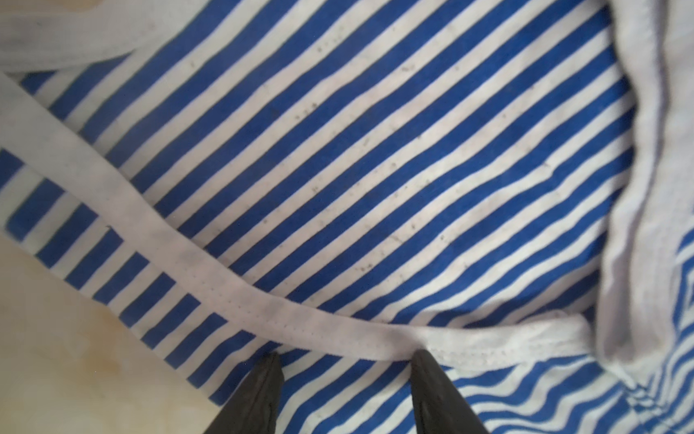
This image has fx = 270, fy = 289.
**Which of these two is further from the camera: the spot at column 304, row 421, the spot at column 86, row 66? Use a full sentence.**
When the spot at column 304, row 421 and the spot at column 86, row 66 are compared by camera distance, the farther is the spot at column 304, row 421.

**The spot at column 661, row 3 is how far from the camera? Report lengths in cm. Use a full sentence.**
The scene depth at the spot at column 661, row 3 is 7.3 cm.

**Tell me the distance from the camera to the spot at column 44, row 410. Report lengths in cm. Use a full sentence.**
Relative to the camera, the spot at column 44, row 410 sits at a depth of 10.3 cm.

**does the camera sit more than 16 cm from the spot at column 276, row 333
Reply YES or NO.**
NO.

**From where this photo was taken, how far away is the spot at column 259, row 384? Report lengths in cm. Use a full sentence.**
Judging by eye, the spot at column 259, row 384 is 7.7 cm from the camera.

**Find the distance between the spot at column 234, row 212 and the spot at column 44, row 410. Report lengths in cm. Use a full sentence.**
As the crow flies, the spot at column 234, row 212 to the spot at column 44, row 410 is 10.8 cm.

**From the spot at column 304, row 421, how far is the spot at column 661, row 3? Report lengths in cm. Use a full sentence.**
distance from the spot at column 304, row 421 to the spot at column 661, row 3 is roughly 16.1 cm

**I want to know how far the spot at column 234, row 212 is from the camera. Report lengths in cm. Use a full sentence.**
From the viewpoint of this photo, the spot at column 234, row 212 is 8.5 cm away.

